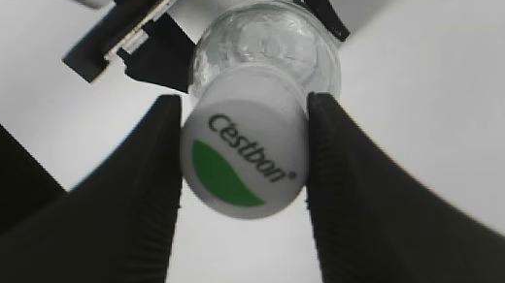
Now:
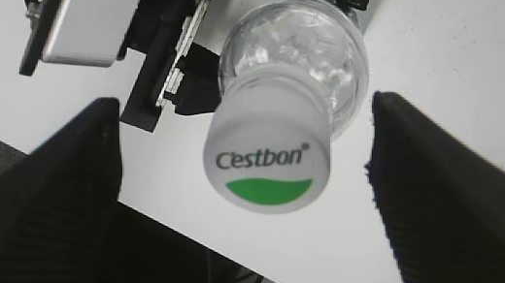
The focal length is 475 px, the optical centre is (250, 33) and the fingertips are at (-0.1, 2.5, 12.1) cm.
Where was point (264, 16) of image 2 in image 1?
[256, 13]
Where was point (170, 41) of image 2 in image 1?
[147, 1]
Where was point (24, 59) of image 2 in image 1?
out of view
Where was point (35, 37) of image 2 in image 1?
out of view
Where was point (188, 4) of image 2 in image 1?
out of view
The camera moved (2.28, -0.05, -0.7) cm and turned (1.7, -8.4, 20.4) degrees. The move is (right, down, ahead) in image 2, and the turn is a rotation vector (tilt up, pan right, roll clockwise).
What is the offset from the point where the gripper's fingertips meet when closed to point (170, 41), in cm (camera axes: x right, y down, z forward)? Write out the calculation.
Match in image 1: (147, 1)
Lens distortion: small
Corrected for the turn = (147, 1) rotated by (-1.7, 8.4, -20.4) degrees = (215, 40)
Disparity in x = 215 − 170 = 45 px
Pixels from centre = 215 − 250 = -35 px
Depth = (focal length × move right − pixels from centre × move ahead) / disparity = (475 × 2.28 − (-35) × (-0.7)) / 45 = (1083 − 24.5) / 45 = 1058.5 / 45 = 23.5 cm
Right of the camera = (x − centre x) × depth / focal length = (170 − 250) × 23.5 / 475 = -4.0 cm
Down from the camera = (y − centre y) × depth / focal length = (41 − 33) × 23.5 / 475 = 0.4 cm
Offset = (right, down, depth) − fingertips = (-4.0, 0.4, 23.5) − (-0.1, 2.5, 12.1) = (-3.9, -2.1, 11.4) cm
Between the fingers? no
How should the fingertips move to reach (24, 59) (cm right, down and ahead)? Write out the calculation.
Match in image 1: out of view, so can't triangulate
Estimated depth ≈ 15.8 cm
Right of the camera = (x − centre x) × depth / focal length = (24 − 250) × 15.8 / 475 = -7.5 cm
Down from the camera = (y − centre y) × depth / focal length = (59 − 33) × 15.8 / 475 = 0.9 cm
Offset = (right, down, depth) − fingertips = (-7.5, 0.9, 15.8) − (-0.1, 2.5, 12.1) = (-7.4, -1.6, 3.7) cm
Between the fingers? no
